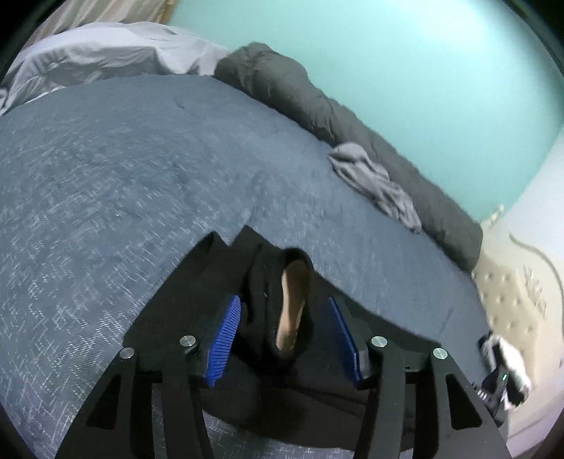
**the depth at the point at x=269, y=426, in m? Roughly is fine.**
0.13

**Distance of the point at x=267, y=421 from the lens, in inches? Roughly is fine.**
5

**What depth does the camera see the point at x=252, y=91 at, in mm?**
764

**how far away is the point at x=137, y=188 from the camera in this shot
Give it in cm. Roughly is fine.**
21

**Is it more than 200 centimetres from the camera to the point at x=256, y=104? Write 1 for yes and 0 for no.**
0

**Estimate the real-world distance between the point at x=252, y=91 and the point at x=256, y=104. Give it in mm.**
102

